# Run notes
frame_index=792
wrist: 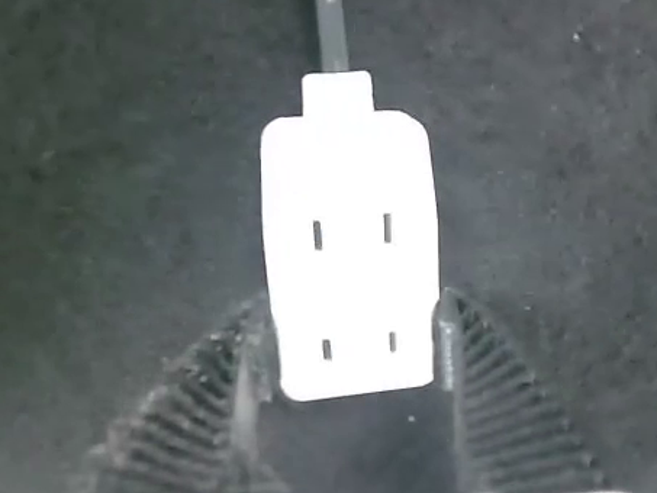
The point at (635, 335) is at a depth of 5 inches.
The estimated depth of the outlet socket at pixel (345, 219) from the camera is 5 inches.
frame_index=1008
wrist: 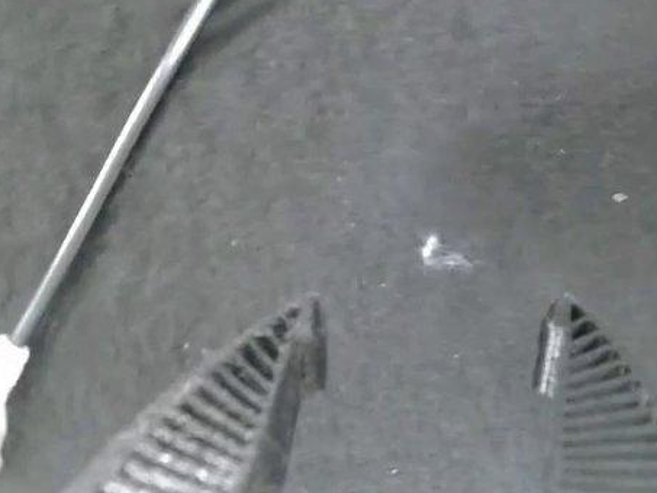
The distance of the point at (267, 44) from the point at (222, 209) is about 2 inches.
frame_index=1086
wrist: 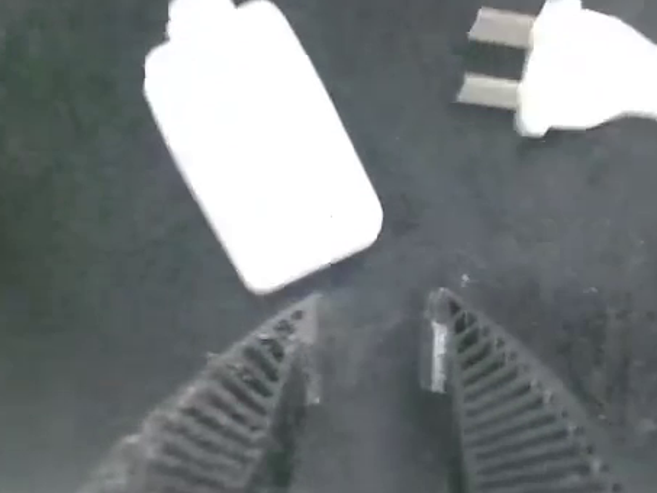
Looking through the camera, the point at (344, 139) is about 5 inches away.
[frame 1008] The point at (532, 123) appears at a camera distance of 6 inches.
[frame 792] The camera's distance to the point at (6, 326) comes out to 5 inches.
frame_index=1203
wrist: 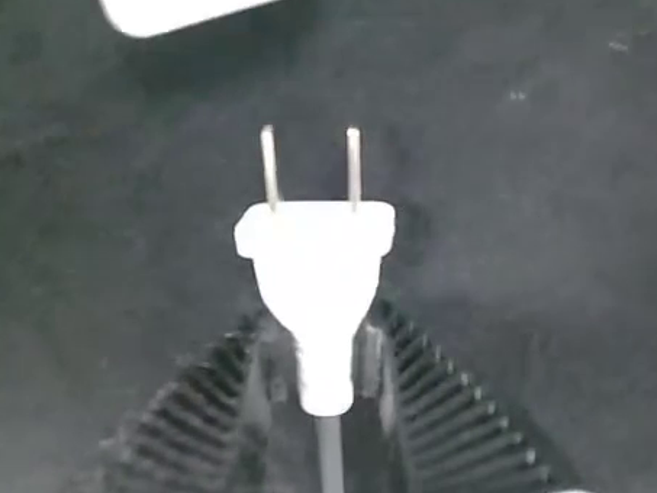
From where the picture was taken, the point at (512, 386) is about 5 inches away.
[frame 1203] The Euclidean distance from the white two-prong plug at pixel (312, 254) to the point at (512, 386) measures 2 inches.
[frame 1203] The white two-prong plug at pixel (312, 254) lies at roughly 4 inches from the camera.
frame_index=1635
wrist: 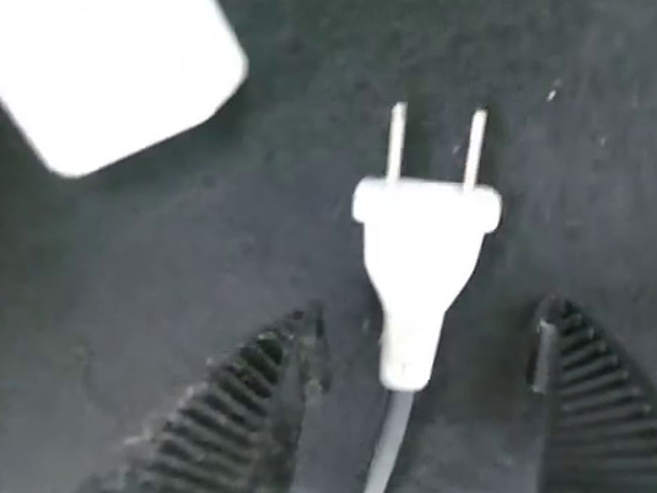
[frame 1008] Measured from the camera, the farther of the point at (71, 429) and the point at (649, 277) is the point at (71, 429).
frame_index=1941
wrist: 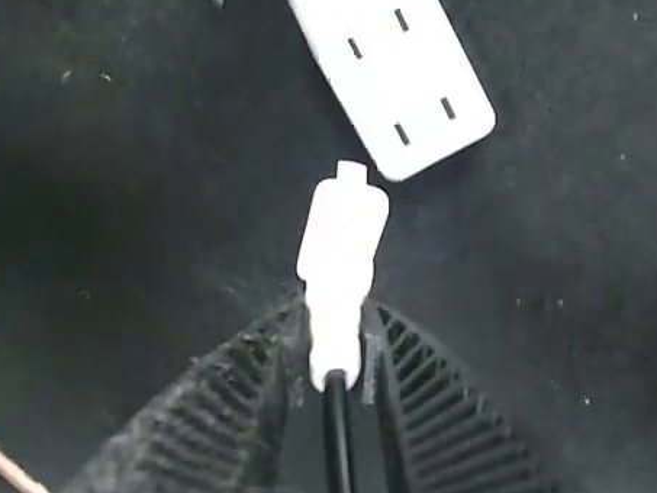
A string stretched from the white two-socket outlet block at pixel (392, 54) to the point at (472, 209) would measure 2 inches.
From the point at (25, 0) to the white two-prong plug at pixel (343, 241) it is 4 inches.
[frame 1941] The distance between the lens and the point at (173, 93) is 7 inches.
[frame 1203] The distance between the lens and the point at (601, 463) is 5 inches.
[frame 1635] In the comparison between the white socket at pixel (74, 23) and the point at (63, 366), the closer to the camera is the white socket at pixel (74, 23).
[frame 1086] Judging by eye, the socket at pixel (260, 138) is 5 inches from the camera.
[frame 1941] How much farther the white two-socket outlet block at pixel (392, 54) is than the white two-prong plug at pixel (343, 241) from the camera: 1 inch.
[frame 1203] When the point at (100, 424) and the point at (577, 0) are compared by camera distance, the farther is the point at (100, 424).
